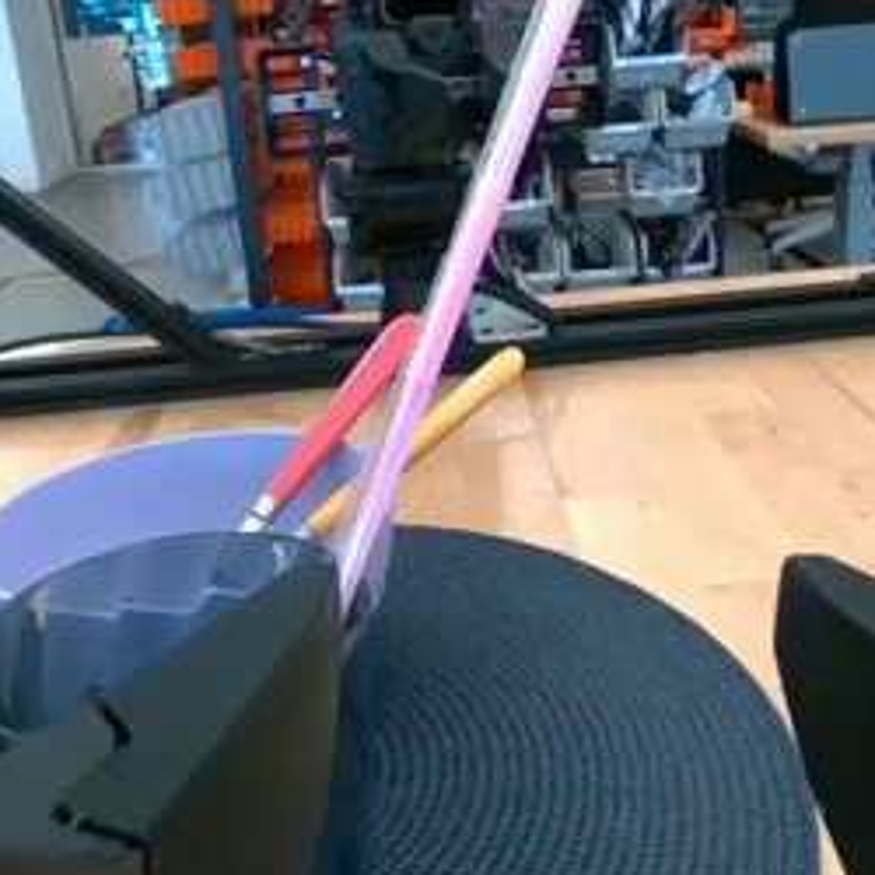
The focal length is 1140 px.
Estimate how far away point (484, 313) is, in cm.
77.1
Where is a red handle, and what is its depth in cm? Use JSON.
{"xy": [295, 470], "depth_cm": 43.4}
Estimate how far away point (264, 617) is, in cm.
9.0
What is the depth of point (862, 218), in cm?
259.1
